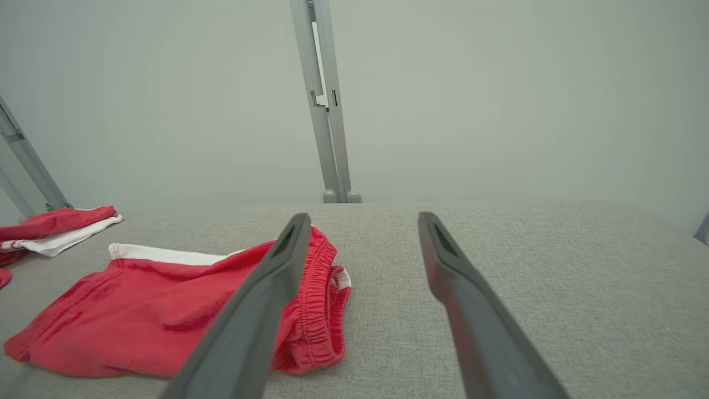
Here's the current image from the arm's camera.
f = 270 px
In this image, the point at x=318, y=122 is behind the point at x=446, y=276 by roughly 59.5 cm.
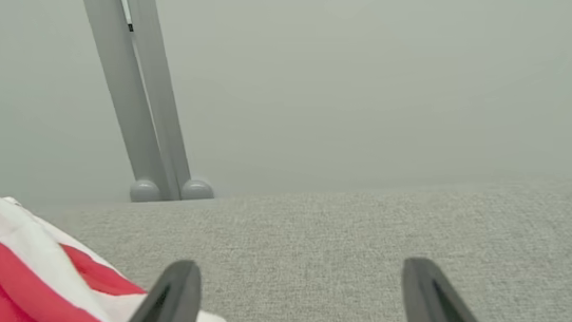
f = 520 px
In this image, the point at x=336, y=29 is behind the point at x=185, y=227 by roughly 25.6 cm.
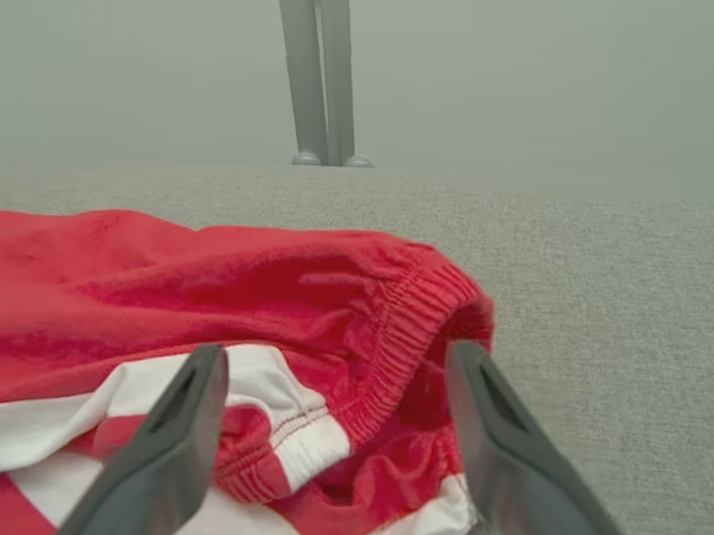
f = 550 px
In this image, the point at x=102, y=184 is behind the point at x=409, y=324 by roughly 22.0 cm.
